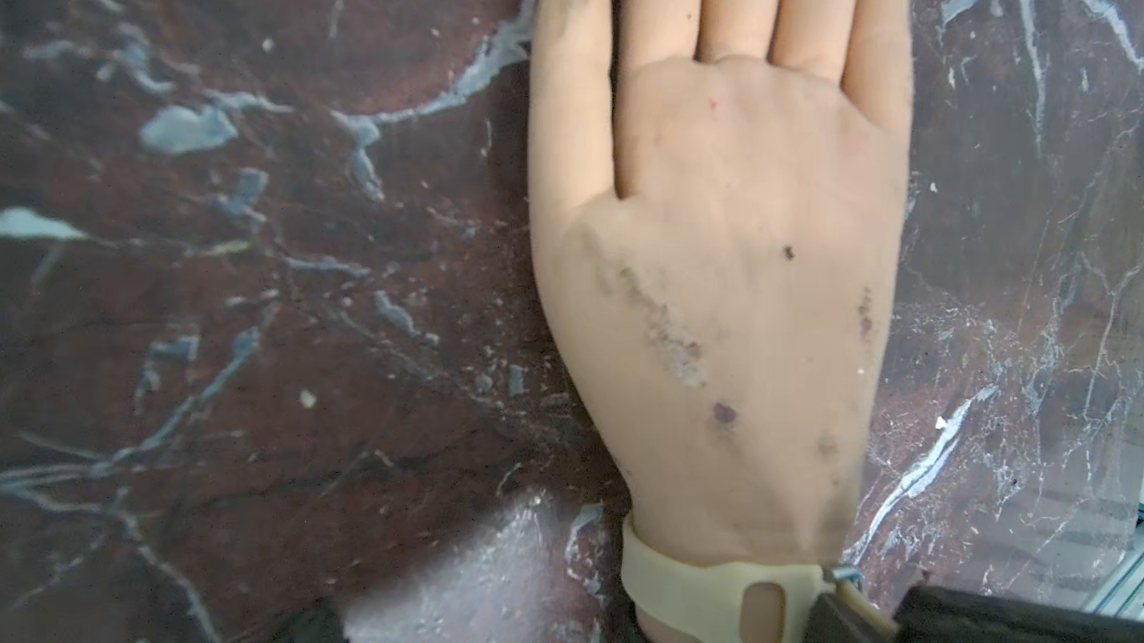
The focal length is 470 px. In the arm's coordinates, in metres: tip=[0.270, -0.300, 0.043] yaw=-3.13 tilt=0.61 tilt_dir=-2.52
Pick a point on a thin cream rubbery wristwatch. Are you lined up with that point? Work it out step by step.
Thin cream rubbery wristwatch: pixel (695, 585)
Going straight down, the gripper lands at: (513, 547)
Offset right in the image ≈ 0.027 m
Offset up in the image ≈ 0.001 m
Image right, in the arm's axes = (cos(yaw), sin(yaw)) = (cos(-3.13), sin(-3.13)) = (-1.000, -0.012)
Image up, in the arm's axes = (-sin(yaw), cos(yaw)) = (0.012, -1.000)
Move = offset right · image right + offset up · image up = 0.027 · (-1.000, -0.012) + 0.001 · (0.012, -1.000) = (-0.027, -0.001) m
New position = tip + move = (0.270, -0.300) + (-0.027, -0.001) = (0.243, -0.301) m
Distance to move = √((-0.027)² + (-0.001)²) = 0.027 m
Lined up (within 0.02 m)? 0.027 ≥ 0.02, so no
